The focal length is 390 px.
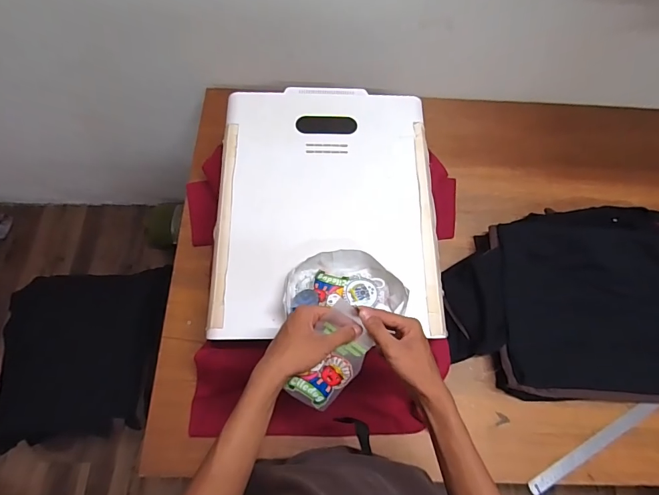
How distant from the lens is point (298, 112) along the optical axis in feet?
2.610

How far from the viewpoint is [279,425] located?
2.383 ft

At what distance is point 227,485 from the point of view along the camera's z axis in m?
0.399

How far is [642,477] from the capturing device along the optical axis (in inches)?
29.75

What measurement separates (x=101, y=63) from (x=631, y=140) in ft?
6.634

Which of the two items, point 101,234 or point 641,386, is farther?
point 101,234

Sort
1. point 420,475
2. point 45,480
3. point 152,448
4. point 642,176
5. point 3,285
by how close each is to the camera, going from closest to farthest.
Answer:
point 420,475 → point 152,448 → point 642,176 → point 45,480 → point 3,285

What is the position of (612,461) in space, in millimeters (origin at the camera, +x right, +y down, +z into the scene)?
(545, 413, 757)

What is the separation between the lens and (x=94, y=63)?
175.6cm

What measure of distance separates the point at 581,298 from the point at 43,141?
207.5 cm

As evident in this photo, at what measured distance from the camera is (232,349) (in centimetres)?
72.4

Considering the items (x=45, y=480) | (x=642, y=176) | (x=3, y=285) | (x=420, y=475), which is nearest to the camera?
(x=420, y=475)

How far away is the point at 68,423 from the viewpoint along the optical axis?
102.6 centimetres

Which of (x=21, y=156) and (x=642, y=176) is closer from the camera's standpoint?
(x=642, y=176)

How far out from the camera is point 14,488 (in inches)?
53.37

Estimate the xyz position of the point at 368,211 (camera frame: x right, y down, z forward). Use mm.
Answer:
(74, -69, 747)

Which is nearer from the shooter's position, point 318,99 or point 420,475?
point 420,475

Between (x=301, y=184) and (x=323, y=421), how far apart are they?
0.444m

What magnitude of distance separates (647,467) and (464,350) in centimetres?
39.9

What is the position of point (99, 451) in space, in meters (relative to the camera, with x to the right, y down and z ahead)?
(-0.807, 0.713, 1.377)

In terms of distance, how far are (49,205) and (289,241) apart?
161.3 cm

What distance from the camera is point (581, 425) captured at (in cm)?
77.8

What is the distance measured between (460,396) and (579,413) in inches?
9.46
